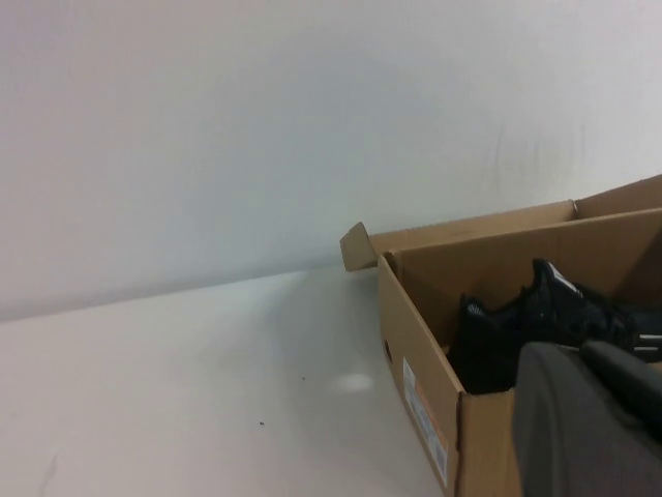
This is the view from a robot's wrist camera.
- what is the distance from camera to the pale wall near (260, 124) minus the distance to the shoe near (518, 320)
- 16.9 centimeters.
